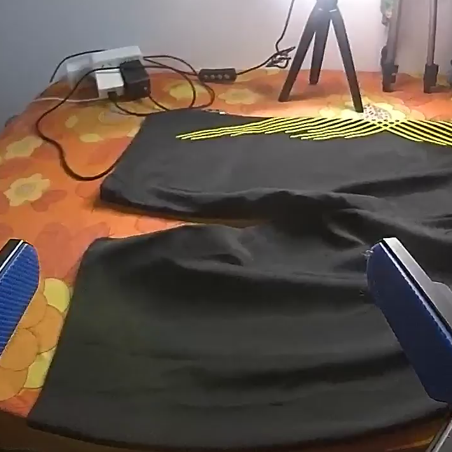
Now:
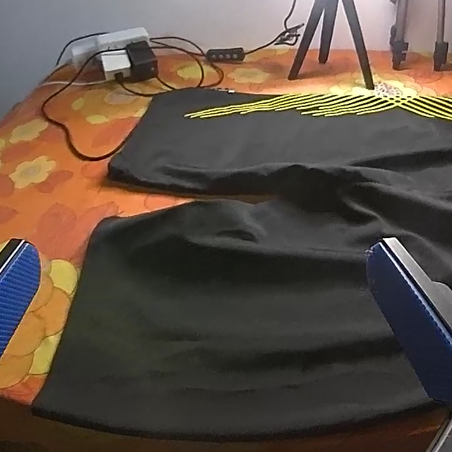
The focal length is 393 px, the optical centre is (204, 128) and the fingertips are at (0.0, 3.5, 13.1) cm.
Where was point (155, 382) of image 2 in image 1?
[146, 397]
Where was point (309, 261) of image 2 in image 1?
[295, 285]
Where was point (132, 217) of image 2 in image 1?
[124, 239]
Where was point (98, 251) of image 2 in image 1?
[91, 271]
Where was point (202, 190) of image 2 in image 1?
[192, 213]
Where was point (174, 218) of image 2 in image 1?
[164, 241]
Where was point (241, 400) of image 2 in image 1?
[229, 416]
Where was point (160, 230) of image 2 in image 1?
[150, 253]
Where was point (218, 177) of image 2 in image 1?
[207, 202]
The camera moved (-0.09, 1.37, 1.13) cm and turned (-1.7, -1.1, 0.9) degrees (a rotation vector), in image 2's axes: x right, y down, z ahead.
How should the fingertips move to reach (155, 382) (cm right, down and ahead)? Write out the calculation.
Match in image 1: (146, 397)
Lens distortion: too large to triangulate
Depth by eye ≈ 21.4 cm
Right of the camera ≈ -3.1 cm
Down from the camera ≈ 16.4 cm
Offset = (right, down, depth) - fingertips = (-3.1, 16.4, 21.4) - (0.0, 3.5, 13.1) = (-3.1, 12.9, 8.3) cm
If I closed now, would that point be between the fingertips? no
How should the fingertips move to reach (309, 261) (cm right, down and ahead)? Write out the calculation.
Match in image 1: (295, 285)
Lens distortion: too large to triangulate
Depth by eye ≈ 27.9 cm
Right of the camera ≈ 8.0 cm
Down from the camera ≈ 10.1 cm
Offset = (right, down, depth) - fingertips = (8.0, 10.1, 27.9) - (0.0, 3.5, 13.1) = (8.0, 6.6, 14.8) cm
If I closed now, would that point be between the fingertips? no
